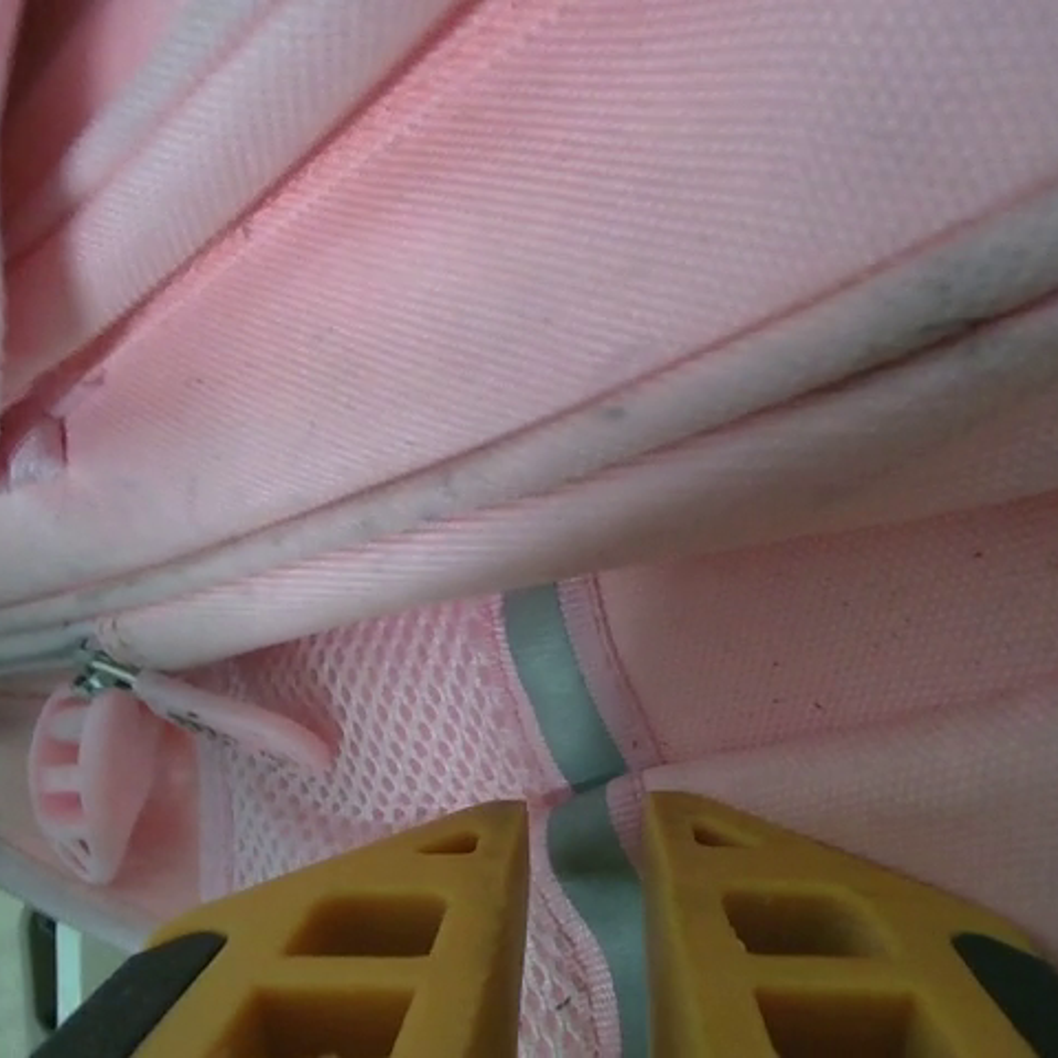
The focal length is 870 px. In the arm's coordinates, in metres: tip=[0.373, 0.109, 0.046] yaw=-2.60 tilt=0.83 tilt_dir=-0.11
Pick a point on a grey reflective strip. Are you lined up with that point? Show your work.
Grey reflective strip: at (541, 651)
Where the gripper would land if lowered straight down: (589, 836)
Offset right in the image ≈ -0.003 m
Offset up in the image ≈ 0.020 m
Image right, in the arm's axes = (cos(yaw), sin(yaw)) = (cos(-2.60), sin(-2.60)) = (-0.857, -0.516)
Image up, in the arm's axes = (-sin(yaw), cos(yaw)) = (0.516, -0.857)
Move = offset right × image right + offset up × image up = -0.003 × (-0.857, -0.516) + 0.020 × (0.516, -0.857) = (0.013, -0.016) m
Goal = tip + move = (0.373, 0.109) + (0.013, -0.016) = (0.386, 0.093) m
Length of the move = √(0.013² + (-0.016)²) = 0.021 m
Lined up (within 0.02 m)? 0.021 ≥ 0.02, so no
